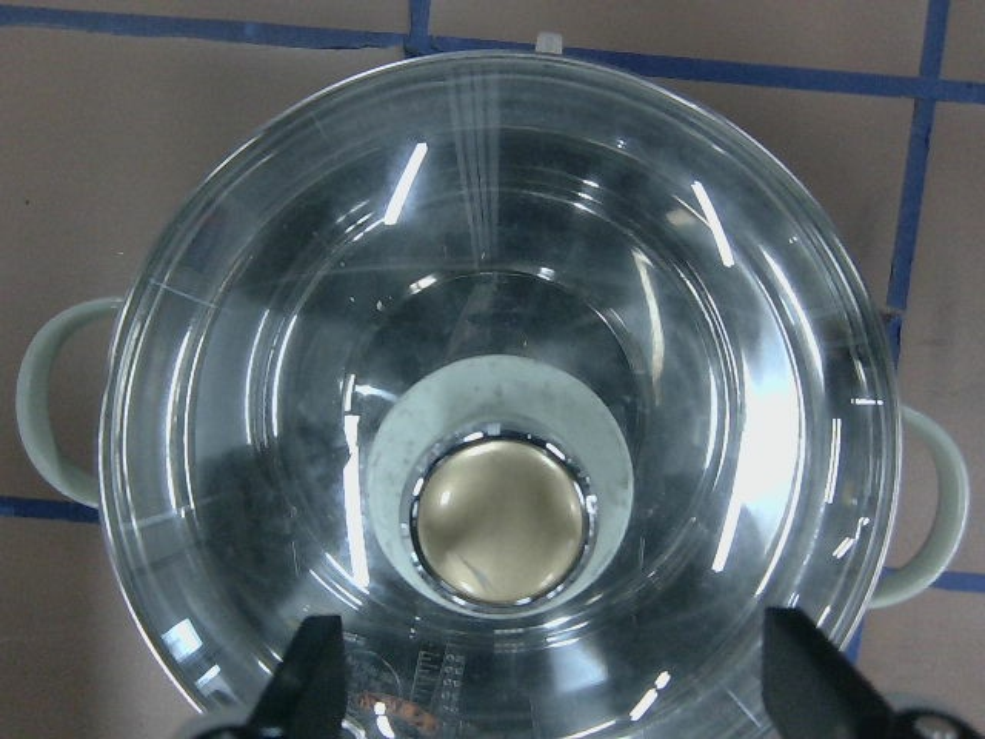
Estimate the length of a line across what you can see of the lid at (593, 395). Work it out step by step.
Physical span ≈ 23.9 cm
Endpoints: (107, 391), (895, 399)
Span in the image = sqrt((895 - 107)^2 + (399 - 391)^2) = 788 px
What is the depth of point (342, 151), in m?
0.22
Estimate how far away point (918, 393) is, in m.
0.35
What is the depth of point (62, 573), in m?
0.36
